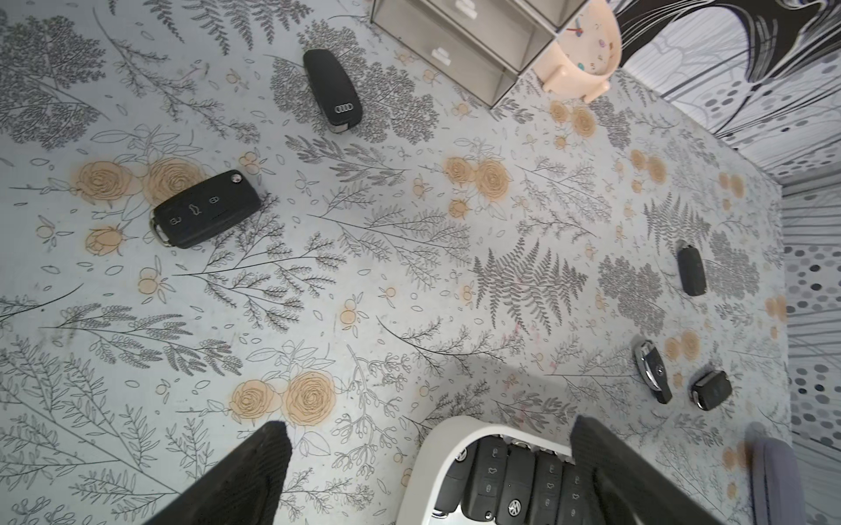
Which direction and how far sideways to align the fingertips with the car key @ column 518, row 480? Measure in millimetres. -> right: 86 millimetres
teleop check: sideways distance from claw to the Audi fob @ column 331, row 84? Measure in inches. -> left: 3.2 inches
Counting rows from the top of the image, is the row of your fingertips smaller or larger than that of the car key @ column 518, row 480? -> smaller
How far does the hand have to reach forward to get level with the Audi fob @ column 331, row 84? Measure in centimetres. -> 22.7 centimetres
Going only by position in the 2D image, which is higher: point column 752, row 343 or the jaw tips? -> point column 752, row 343
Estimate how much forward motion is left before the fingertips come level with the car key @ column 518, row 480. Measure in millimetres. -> 97 millimetres
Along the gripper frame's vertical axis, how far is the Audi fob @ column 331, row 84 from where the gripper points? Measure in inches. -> up: 4.0 inches
